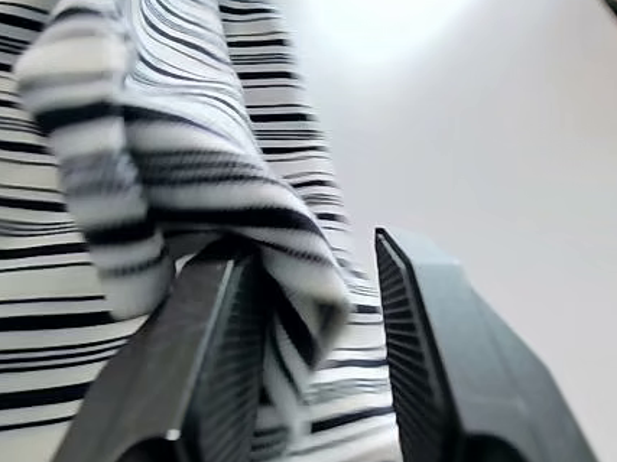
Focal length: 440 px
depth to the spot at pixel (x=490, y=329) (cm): 6.2
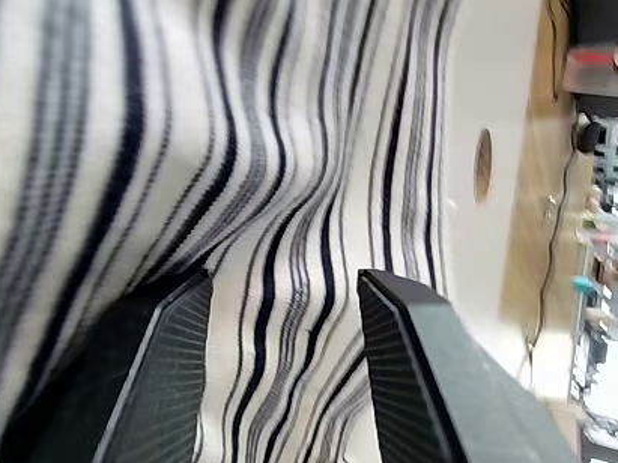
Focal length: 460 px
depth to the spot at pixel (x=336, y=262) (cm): 13.2
